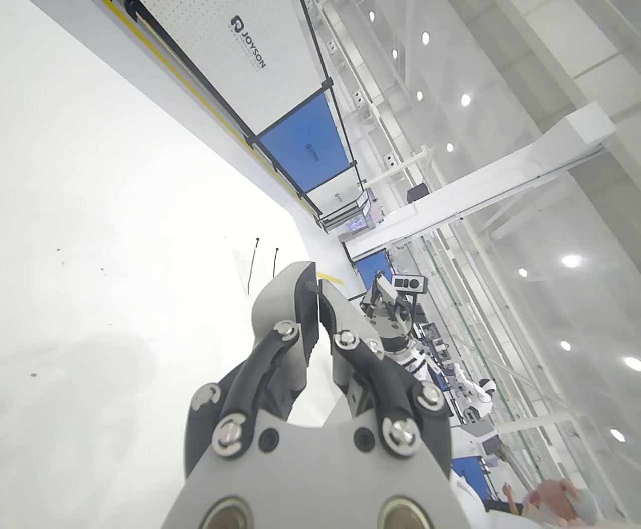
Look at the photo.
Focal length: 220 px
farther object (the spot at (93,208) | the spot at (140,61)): The spot at (140,61).
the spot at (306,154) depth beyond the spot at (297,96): 1.9 ft.
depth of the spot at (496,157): 9.6 ft.
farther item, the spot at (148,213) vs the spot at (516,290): The spot at (516,290).
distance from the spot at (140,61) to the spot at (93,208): 6.0 ft.
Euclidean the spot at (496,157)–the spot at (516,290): 7.1 ft.
